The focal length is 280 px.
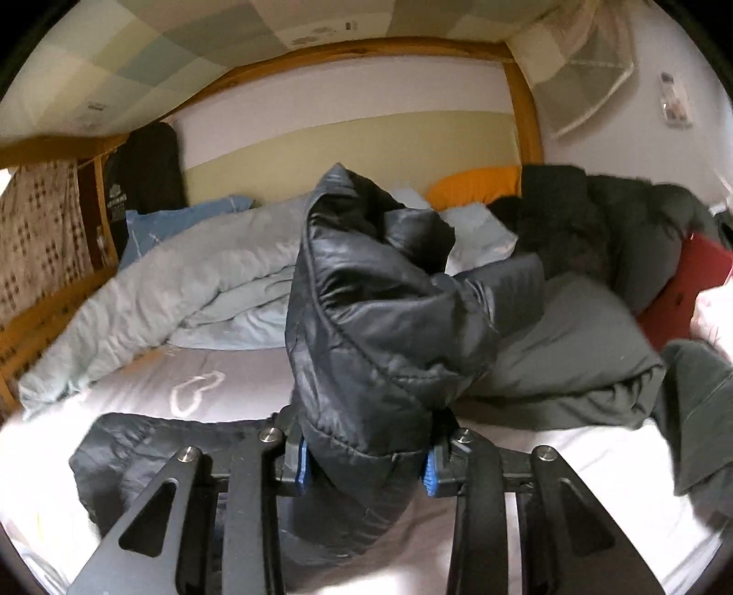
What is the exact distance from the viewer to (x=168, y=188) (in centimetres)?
91.2

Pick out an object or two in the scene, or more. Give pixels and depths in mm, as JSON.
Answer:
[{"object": "bed", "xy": [138, 394], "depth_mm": 442}]

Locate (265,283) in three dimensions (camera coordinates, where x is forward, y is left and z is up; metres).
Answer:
(0.697, 0.259, 0.066)

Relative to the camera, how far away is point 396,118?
91.3 centimetres

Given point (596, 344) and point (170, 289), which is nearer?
point (596, 344)

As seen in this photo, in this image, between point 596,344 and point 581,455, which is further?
point 596,344

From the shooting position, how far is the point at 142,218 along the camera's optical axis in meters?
0.921

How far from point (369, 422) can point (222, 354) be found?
1.969 feet

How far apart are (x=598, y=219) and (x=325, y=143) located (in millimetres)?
944

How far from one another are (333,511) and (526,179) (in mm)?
709

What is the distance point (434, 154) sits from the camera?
971 mm

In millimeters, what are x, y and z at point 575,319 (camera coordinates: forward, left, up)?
(277, -257, -14)

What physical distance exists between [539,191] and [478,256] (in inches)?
8.76

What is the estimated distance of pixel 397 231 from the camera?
107 millimetres

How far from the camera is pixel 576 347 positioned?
25.0cm

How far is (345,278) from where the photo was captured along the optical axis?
0.268 feet

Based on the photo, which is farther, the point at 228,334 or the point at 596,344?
the point at 228,334

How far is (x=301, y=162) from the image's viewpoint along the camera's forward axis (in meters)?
0.965
